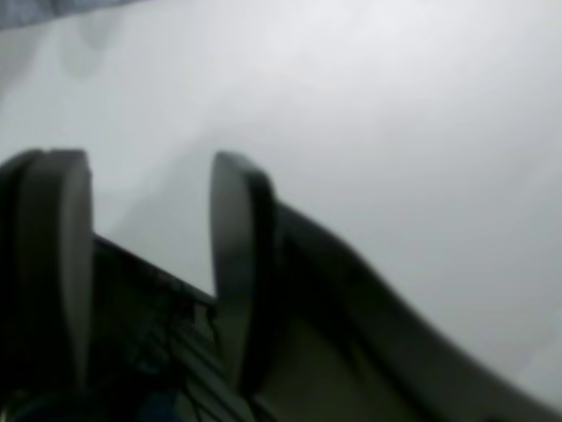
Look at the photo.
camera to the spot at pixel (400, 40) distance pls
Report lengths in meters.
0.300 meters
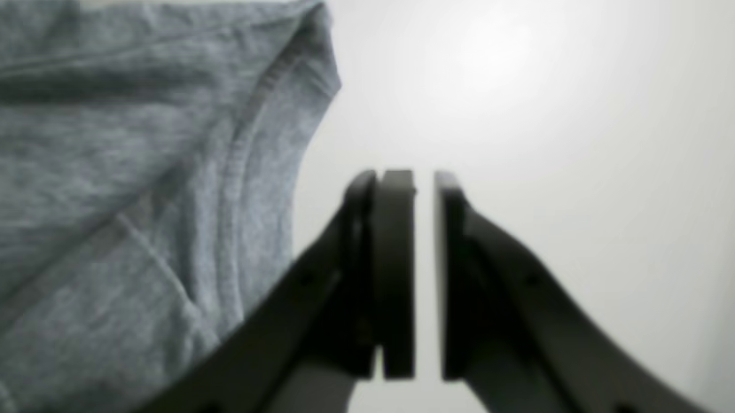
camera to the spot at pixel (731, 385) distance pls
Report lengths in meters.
0.283 meters
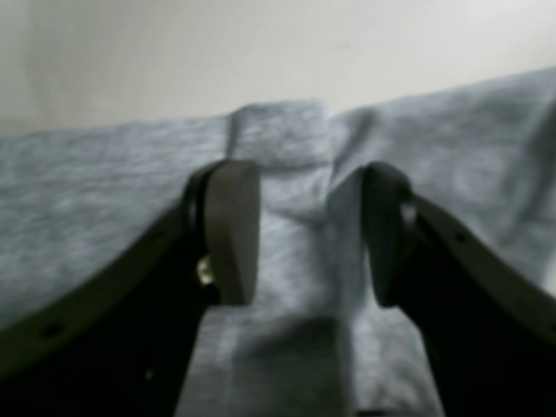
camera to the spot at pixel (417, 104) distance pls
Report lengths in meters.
0.116 meters
